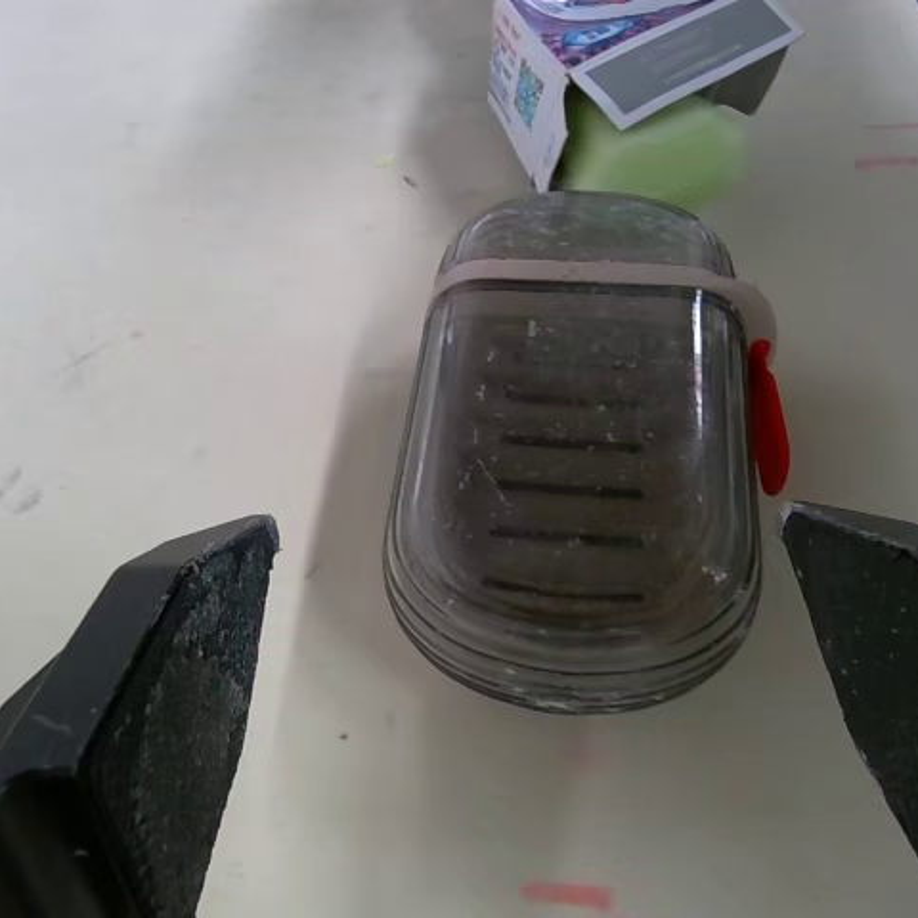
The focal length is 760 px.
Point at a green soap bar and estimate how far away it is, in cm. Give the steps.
Pixel: (679, 157)
Endpoints: (568, 139), (744, 159)
Size in the image = sqrt((744 - 568)^2 + (159 - 139)^2) = 177 px
True size ≈ 5.2 cm
Distance from the camera = focal length * true size / size in the image = 760 * 5.2 / 177 = 22.3 cm
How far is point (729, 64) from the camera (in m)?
0.192
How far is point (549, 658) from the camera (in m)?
0.114
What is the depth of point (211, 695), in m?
0.078
